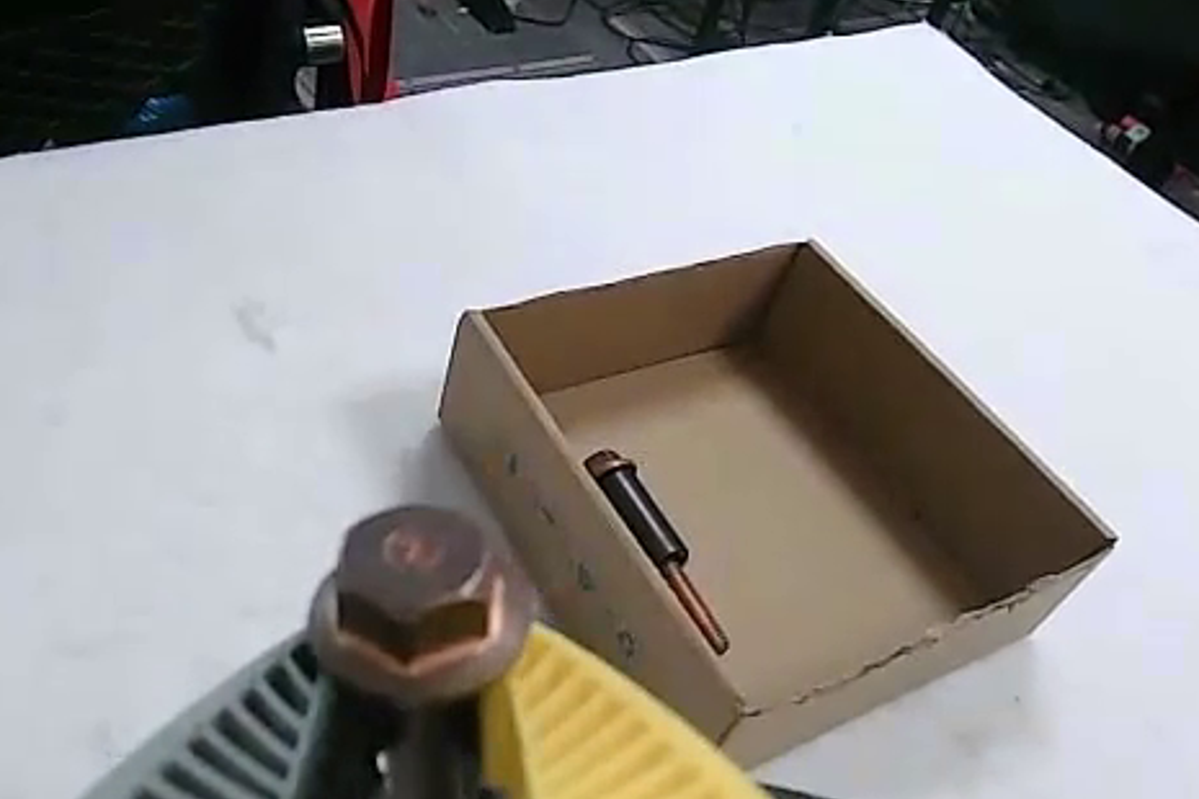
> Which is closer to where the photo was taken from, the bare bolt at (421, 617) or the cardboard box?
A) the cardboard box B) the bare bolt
B
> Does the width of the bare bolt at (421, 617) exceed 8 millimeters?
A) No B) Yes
B
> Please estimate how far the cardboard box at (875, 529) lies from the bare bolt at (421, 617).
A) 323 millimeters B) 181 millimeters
A
